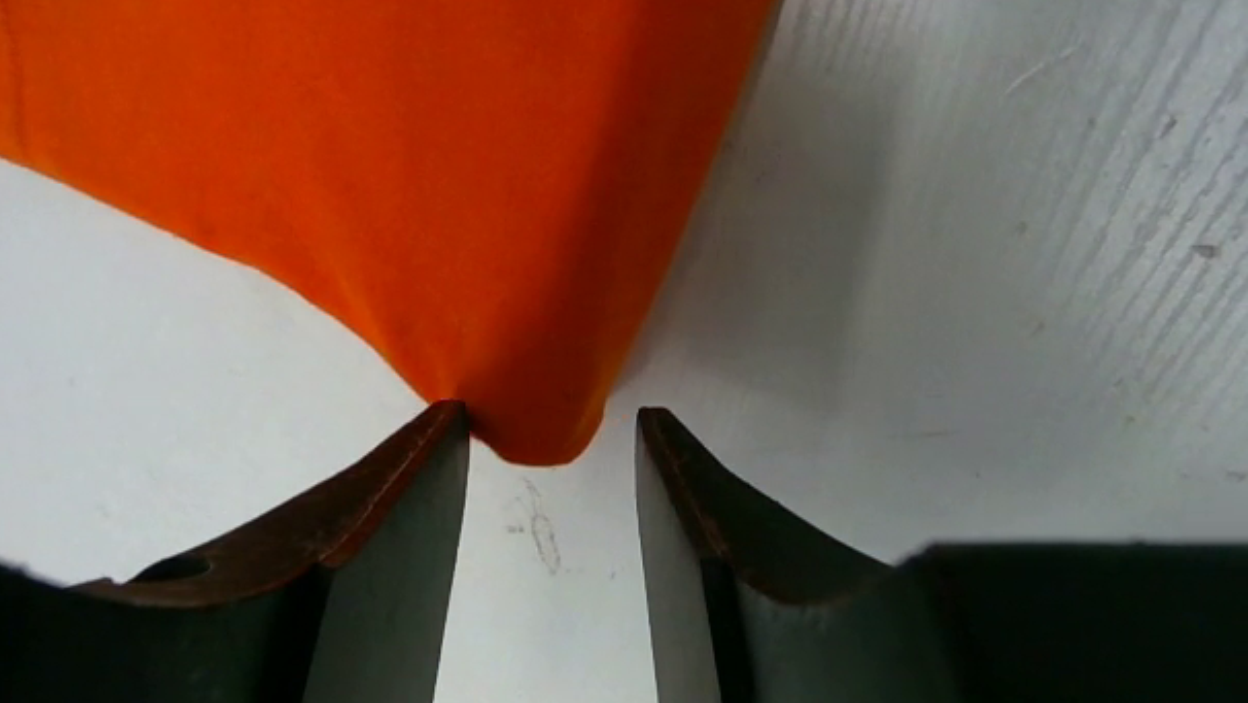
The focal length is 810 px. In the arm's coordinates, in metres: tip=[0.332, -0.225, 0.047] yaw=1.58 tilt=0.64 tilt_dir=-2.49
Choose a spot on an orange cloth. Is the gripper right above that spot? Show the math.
Orange cloth: at (417, 67)
Where the gripper would land: (584, 385)
Gap right in the image ≈ -0.030 m
Gap up in the image ≈ 0.060 m
Image right, in the arm's axes = (cos(yaw), sin(yaw)) = (cos(1.58), sin(1.58)) = (-0.009, 1.000)
Image up, in the arm's axes = (-sin(yaw), cos(yaw)) = (-1.000, -0.009)
Move = gap right × image right + gap up × image up = -0.030 × (-0.009, 1.000) + 0.060 × (-1.000, -0.009) = (-0.060, -0.031) m
Target = tip + move = (0.332, -0.225) + (-0.060, -0.031) = (0.272, -0.256) m
Length of the move = √((-0.060)² + (-0.031)²) = 0.068 m
Lined up (within 0.02 m)? 0.068 ≥ 0.02, so no
